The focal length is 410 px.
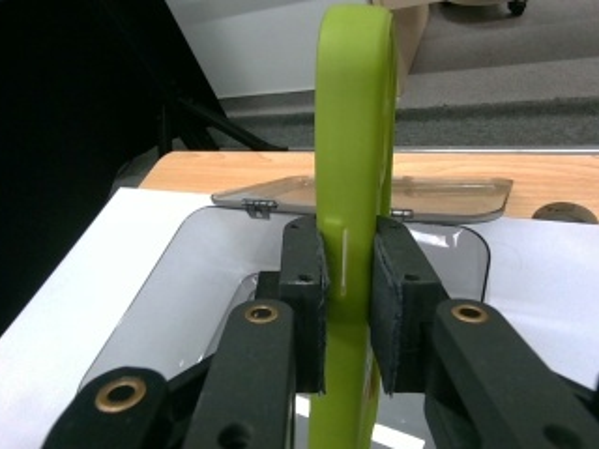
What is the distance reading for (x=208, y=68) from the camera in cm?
170.8

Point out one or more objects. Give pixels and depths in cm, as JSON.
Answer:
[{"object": "box", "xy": [191, 281], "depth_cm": 34.2}, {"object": "green tray", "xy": [356, 141], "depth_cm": 7.1}]

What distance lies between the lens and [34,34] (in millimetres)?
1203

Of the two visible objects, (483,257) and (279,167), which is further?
(279,167)

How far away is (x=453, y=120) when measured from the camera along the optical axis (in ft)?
4.502

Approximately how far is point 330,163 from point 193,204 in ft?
1.492

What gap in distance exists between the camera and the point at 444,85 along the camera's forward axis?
146.4 cm

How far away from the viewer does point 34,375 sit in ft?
1.389

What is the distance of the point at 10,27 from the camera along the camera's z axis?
3.774 feet

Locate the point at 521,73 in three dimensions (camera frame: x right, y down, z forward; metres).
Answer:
(0.755, -0.513, 1.358)

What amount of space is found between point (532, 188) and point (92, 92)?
141.4cm

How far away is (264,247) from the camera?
36.4 cm

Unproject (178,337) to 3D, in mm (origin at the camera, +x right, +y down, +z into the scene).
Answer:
(-98, 93, 334)

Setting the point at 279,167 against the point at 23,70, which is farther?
the point at 23,70

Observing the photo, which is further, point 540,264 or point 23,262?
point 23,262

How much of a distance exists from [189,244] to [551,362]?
27.6 cm

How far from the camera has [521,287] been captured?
299 mm

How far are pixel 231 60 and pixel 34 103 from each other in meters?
0.720
